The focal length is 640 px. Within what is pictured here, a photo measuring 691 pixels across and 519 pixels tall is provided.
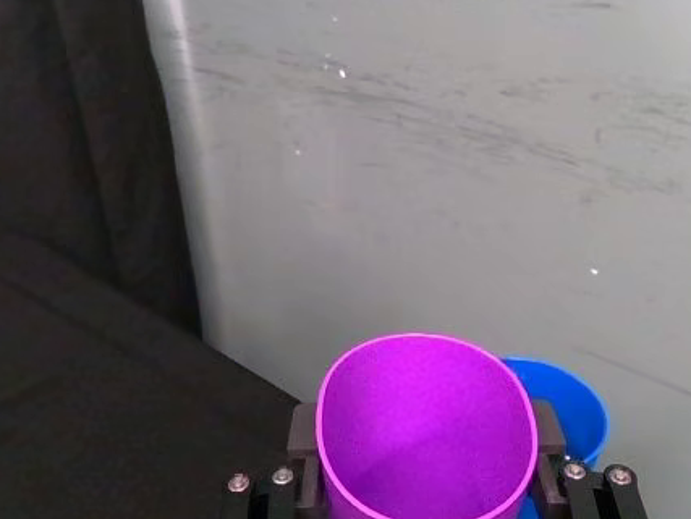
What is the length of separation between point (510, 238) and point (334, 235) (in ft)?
0.886

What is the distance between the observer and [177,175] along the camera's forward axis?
95.3cm

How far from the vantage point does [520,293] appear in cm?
65.6

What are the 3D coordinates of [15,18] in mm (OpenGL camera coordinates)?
(-370, 271, -714)

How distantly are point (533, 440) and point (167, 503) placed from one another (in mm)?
345

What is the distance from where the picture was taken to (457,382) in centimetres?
16.8

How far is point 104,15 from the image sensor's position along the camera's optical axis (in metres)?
0.788

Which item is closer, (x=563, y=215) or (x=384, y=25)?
(x=563, y=215)

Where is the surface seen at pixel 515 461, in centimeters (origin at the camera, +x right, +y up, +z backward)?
(4.2, -4.9, -15.6)

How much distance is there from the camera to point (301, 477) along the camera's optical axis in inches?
5.77

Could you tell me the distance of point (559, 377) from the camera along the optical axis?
0.847 ft

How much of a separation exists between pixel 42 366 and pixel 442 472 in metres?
0.481

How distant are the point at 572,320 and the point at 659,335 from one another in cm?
8.5

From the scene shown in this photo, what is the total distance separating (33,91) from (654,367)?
739 millimetres

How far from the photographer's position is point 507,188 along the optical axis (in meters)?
0.617

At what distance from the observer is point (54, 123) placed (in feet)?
2.573

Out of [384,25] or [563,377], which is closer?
[563,377]

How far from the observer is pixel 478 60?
58.4cm

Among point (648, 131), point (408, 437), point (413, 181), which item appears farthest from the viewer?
point (413, 181)

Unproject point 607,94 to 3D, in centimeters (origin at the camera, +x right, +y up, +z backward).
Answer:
(21.8, 13.7, -51.0)

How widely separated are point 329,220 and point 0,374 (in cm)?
41.4

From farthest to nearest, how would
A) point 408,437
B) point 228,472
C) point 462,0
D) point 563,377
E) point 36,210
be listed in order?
1. point 36,210
2. point 462,0
3. point 228,472
4. point 563,377
5. point 408,437

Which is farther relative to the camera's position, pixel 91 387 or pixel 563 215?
pixel 563 215
